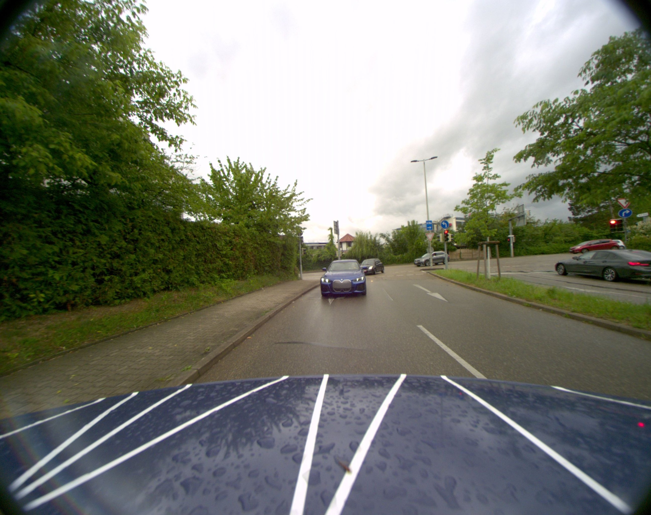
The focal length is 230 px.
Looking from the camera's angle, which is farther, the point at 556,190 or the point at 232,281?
the point at 232,281

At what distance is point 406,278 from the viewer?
15.6m

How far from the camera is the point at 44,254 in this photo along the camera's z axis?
397 centimetres

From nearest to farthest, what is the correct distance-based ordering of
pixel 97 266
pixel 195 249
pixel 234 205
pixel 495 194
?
pixel 97 266 < pixel 195 249 < pixel 495 194 < pixel 234 205

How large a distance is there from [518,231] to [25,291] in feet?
160

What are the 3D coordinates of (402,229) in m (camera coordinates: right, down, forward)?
(15.69, -6.30, 47.25)

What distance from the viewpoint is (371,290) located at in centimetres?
1124

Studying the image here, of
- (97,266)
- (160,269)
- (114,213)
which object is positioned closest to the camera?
(97,266)

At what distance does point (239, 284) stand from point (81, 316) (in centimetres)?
611

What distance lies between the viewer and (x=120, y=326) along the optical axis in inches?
195

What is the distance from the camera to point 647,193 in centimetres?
464

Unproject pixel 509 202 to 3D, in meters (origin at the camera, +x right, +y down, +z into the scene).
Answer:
(7.24, -2.30, 9.06)

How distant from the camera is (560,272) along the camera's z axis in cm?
1314

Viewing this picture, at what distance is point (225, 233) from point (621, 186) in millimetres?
11706

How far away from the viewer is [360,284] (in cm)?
930

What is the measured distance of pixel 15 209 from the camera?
11.7ft

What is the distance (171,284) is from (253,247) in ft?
17.3

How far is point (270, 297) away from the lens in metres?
9.70

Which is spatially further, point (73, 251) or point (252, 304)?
point (252, 304)

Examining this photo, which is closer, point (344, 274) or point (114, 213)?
point (114, 213)

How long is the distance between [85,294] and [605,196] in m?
10.5

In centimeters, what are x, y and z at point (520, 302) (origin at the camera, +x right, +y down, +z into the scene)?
(587, 129, 693)

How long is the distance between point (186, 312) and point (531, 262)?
27.3 m
